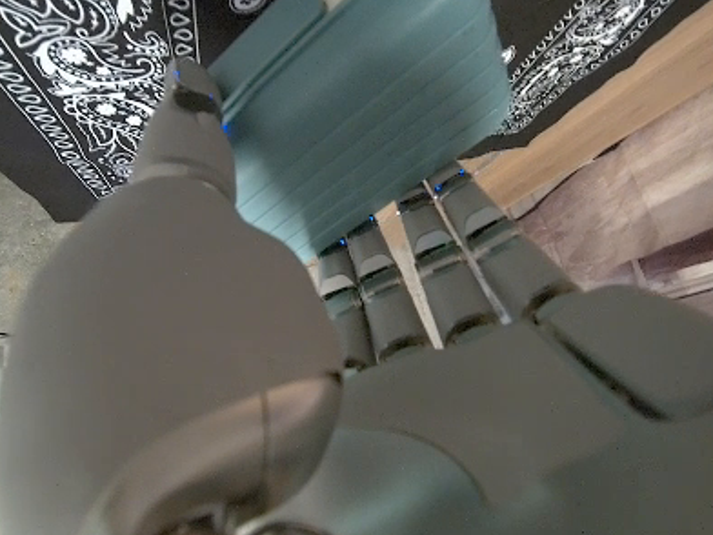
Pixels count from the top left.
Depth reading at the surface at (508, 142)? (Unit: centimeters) Maybe 50.3 cm.
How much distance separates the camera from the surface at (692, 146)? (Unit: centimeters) Maybe 56.5 cm.
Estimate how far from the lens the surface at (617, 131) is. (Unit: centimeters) Roughly 60.3 cm.
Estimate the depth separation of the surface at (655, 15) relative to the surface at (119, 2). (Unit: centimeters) Something like 14.8 cm.
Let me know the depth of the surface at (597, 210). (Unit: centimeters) Somewhere near 72.3 cm.
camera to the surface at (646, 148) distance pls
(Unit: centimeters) I'd estimate 62.0 cm.
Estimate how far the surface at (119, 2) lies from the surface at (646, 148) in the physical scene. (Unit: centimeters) approx 70.0 cm
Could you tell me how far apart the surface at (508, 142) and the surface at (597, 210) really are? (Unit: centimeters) They're about 32.4 cm apart.
